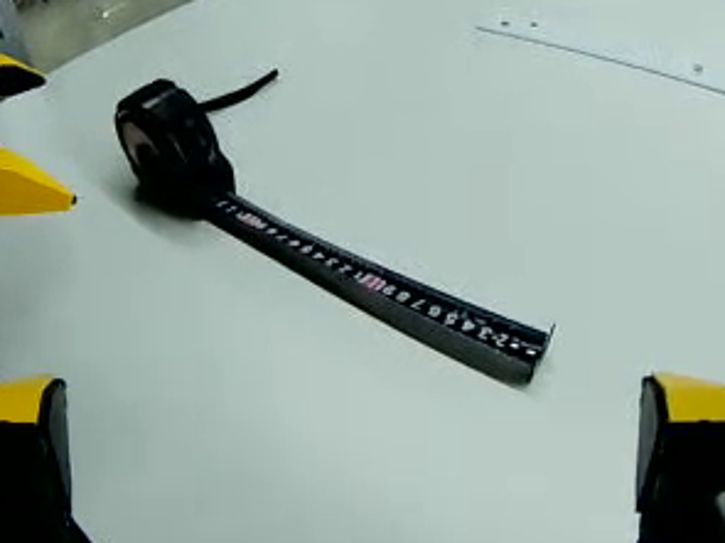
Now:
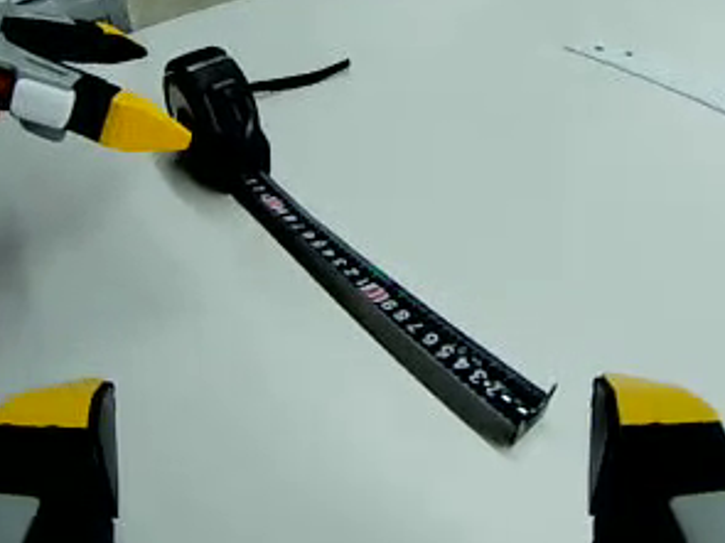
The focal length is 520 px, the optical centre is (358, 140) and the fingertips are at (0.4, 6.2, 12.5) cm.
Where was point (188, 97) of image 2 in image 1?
[149, 133]
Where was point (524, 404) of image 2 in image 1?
[531, 346]
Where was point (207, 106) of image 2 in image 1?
[171, 140]
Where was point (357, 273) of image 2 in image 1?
[351, 269]
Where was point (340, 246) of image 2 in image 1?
[327, 248]
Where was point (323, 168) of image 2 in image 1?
[284, 178]
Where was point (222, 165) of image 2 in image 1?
[190, 194]
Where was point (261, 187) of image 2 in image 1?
[233, 207]
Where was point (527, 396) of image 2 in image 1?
[531, 340]
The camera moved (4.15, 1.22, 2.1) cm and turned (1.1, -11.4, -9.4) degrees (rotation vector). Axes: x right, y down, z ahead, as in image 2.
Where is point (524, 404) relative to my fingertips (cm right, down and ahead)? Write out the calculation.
Same point in image 1: (531, 346)
Lens distortion: large, but it has little effect on this depth
Without the rotation = (531, 346) rotated by (-1.1, 11.4, 9.4) degrees = (615, 413)
Shift in x = 615 − 524 = 91 px
Pixels from centre = 615 − 358 = 257 px
Depth = (focal length × move right − pixels from centre × move ahead) / shift = (520 × 4.15 − 257 × 2.1) / 91 = (2158 − 539.7) / 91 = 1618.3 / 91 = 17.8 cm
Right of the camera ≈ 6.5 cm
Down from the camera ≈ 10.4 cm
From the fingertips = (right, down, depth) − fingertips = (6.5, 10.4, 17.8) − (0.4, 6.2, 12.5) = (6.1, 4.2, 5.3) cm
Between the fingers? no
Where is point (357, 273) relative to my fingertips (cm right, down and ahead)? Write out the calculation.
Same point in image 1: (351, 269)
Lens distortion: small
Without the rotation = (351, 269) rotated by (-1.1, 11.4, 9.4) degrees = (433, 287)
Shift in x = 433 − 357 = 76 px
Pixels from centre = 433 − 358 = 75 px
Depth = (focal length × move right − pixels from centre × move ahead) / shift = (520 × 4.15 − 75 × 2.1) / 76 = (2158 − 157.5) / 76 = 2000.5 / 76 = 26.3 cm
Right of the camera ≈ 0.0 cm
Down from the camera ≈ 6.9 cm
From the fingertips = (right, down, depth) − fingertips = (0.0, 6.9, 26.3) − (0.4, 6.2, 12.5) = (-0.4, 0.7, 13.8) cm
Between the fingers? no
